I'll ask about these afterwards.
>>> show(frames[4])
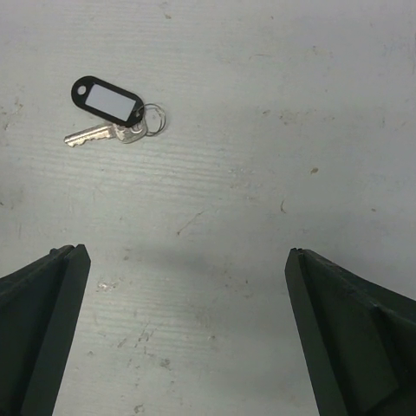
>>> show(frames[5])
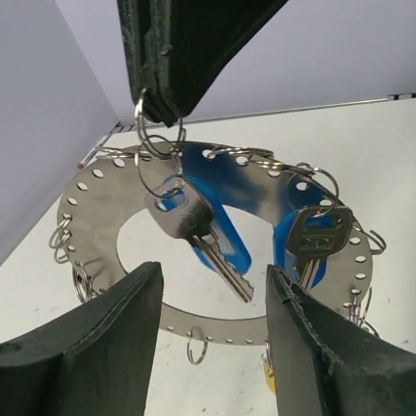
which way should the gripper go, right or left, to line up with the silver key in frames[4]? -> left
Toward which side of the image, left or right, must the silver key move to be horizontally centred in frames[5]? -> left
